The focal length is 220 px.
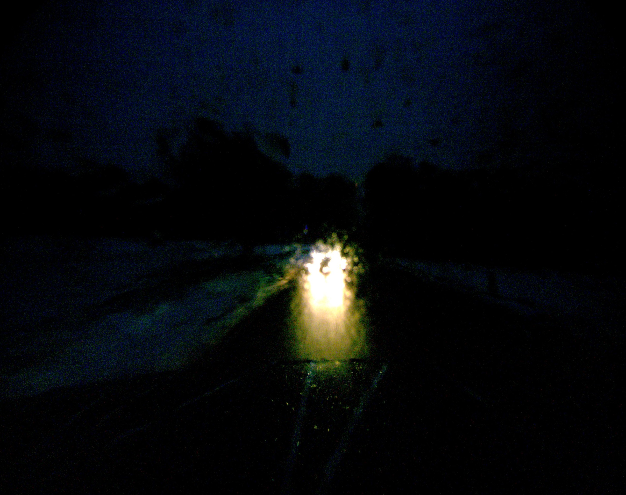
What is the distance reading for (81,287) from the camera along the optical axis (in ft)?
21.4

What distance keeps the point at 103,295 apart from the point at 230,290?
3231mm

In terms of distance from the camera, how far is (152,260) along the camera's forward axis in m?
12.0

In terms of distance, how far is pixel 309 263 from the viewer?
21123mm

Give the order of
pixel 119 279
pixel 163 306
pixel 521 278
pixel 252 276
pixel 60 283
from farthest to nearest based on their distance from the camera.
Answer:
pixel 521 278 → pixel 252 276 → pixel 119 279 → pixel 60 283 → pixel 163 306

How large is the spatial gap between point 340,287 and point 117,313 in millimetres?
6773

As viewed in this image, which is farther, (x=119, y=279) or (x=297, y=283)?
(x=297, y=283)

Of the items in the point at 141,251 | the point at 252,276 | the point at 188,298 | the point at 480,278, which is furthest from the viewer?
the point at 480,278

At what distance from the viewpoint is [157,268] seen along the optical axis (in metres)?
10.2

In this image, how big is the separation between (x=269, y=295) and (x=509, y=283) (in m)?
20.4

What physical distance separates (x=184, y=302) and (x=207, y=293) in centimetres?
100

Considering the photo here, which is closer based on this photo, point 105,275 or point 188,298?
point 188,298

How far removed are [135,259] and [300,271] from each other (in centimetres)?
952

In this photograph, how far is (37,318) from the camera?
4.36 metres

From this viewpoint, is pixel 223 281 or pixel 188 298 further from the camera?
pixel 223 281

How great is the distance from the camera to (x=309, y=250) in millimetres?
33126

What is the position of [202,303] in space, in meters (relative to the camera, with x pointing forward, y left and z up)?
(6.19, 3.15, -1.49)

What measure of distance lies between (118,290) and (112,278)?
1.88 m

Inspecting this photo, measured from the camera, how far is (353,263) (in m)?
21.5

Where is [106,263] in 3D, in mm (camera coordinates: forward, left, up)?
(10221, 9655, -605)

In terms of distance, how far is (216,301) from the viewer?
254 inches

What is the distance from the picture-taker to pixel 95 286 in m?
6.80

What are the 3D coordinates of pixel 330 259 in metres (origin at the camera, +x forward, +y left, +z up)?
(16.72, -1.23, -0.72)
